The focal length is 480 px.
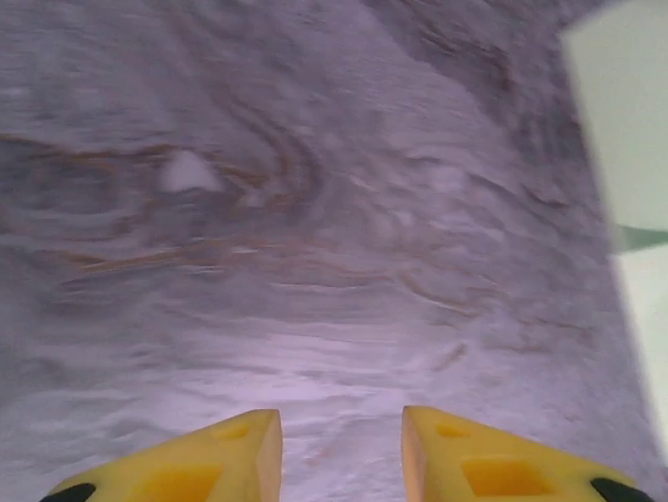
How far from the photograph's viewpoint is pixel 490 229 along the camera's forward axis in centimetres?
26.2

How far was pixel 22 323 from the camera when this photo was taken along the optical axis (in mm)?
159

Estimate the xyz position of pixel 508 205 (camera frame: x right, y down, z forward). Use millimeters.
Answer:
(99, -26, 272)

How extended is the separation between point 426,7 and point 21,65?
0.670 feet

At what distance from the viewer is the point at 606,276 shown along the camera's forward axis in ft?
0.98

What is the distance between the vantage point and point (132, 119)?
18.7cm

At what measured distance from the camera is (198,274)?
188mm

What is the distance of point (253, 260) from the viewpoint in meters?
0.20

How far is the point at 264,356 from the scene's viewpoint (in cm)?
19.4

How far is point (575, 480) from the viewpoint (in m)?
0.06

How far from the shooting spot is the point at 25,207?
0.17 m

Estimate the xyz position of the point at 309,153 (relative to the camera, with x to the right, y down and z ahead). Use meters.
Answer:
(-0.011, -0.045, 0.220)

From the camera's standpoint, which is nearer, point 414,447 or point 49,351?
point 414,447

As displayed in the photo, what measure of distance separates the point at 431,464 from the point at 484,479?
0.01 meters

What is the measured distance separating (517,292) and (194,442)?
0.735ft

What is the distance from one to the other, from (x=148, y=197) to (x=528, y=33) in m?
0.26

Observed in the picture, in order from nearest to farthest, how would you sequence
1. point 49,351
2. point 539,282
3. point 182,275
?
point 49,351, point 182,275, point 539,282

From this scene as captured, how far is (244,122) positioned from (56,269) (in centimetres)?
9.5

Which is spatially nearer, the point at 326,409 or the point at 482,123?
the point at 326,409

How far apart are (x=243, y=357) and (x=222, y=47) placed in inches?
5.26

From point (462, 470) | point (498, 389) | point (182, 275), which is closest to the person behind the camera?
point (462, 470)

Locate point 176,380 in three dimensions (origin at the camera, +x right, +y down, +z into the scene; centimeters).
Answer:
(-5.9, 4.8, 17.8)
